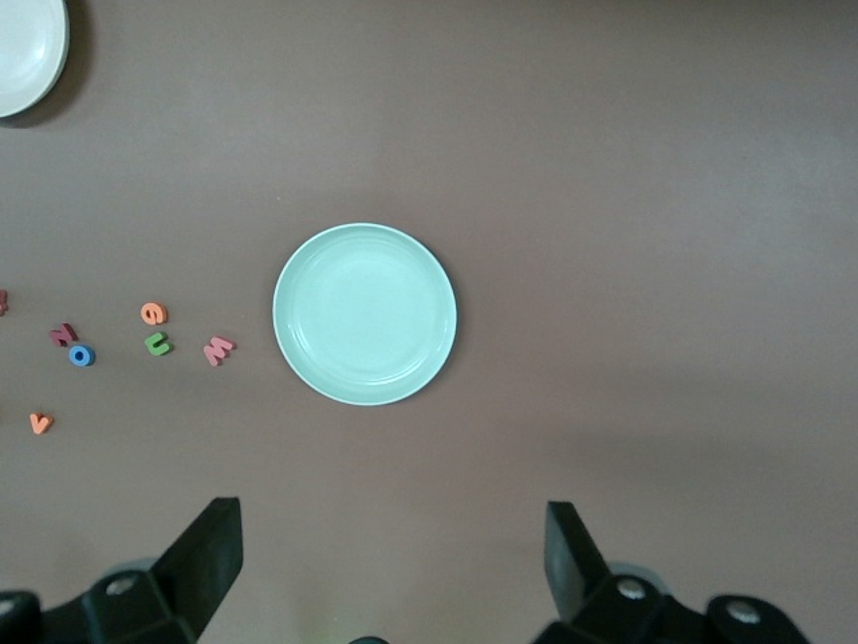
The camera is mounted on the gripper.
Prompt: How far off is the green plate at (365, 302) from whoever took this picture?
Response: About 57.3 cm.

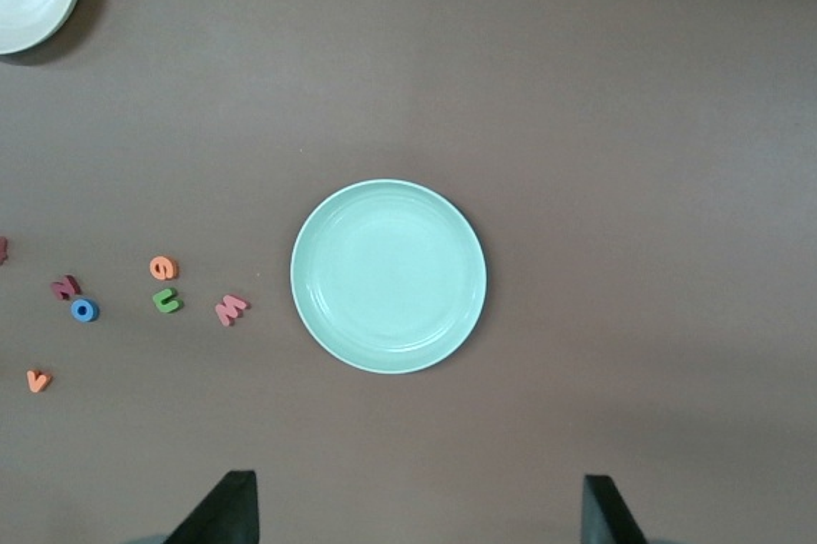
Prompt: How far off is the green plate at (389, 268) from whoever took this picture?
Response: About 57.5 cm.

